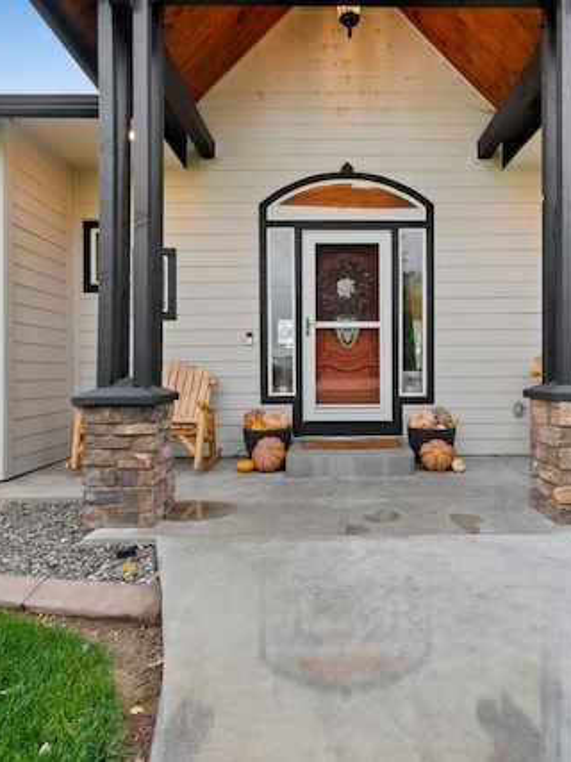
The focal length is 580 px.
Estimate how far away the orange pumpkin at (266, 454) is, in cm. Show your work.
Edges: (268, 436), (268, 473)
True size ~ 29.2 cm
Size in pixels = 473 - 436 = 37 px
Depth = focal length * true size / size in pixels = 580 * 29.2 / 37 = 457.7 cm
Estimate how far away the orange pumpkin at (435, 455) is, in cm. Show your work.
Edges: (418, 456), (456, 456)
True size ~ 29.6 cm
Size in pixels = 456 - 418 = 38 px
Depth = focal length * true size / size in pixels = 580 * 29.6 / 38 = 451.8 cm
